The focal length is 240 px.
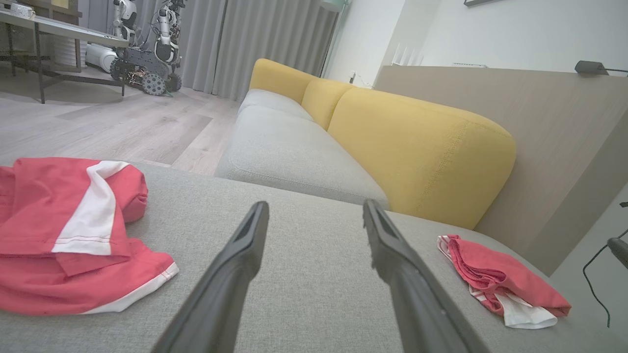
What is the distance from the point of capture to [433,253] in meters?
0.457

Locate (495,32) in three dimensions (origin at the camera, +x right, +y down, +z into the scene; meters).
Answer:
(0.989, -0.846, 1.252)

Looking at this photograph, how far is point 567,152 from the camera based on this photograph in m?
0.672

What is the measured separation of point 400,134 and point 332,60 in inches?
103.71

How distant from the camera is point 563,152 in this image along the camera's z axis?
26.85 inches

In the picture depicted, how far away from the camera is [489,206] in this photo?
2.807 ft

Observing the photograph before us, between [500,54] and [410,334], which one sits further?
[500,54]

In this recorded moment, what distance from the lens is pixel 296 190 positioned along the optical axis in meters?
0.701

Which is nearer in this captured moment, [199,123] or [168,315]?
[168,315]

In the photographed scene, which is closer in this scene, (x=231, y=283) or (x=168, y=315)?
(x=231, y=283)

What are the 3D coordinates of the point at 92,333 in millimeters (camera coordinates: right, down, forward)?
(-178, 118, 182)

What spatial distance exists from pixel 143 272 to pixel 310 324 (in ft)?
0.576

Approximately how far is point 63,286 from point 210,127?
6.536 ft

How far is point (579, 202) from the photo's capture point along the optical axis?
0.681 m

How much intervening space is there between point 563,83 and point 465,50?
0.898 m

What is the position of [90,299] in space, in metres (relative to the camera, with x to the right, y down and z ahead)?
(-0.184, 0.092, 0.188)

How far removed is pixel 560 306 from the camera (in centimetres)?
39.5

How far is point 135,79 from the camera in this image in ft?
7.566

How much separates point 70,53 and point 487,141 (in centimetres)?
352.6

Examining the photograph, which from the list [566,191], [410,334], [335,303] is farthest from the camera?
[566,191]

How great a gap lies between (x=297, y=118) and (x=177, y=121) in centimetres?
103.4

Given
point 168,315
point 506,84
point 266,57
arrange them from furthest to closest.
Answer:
1. point 266,57
2. point 506,84
3. point 168,315

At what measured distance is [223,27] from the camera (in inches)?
120.57
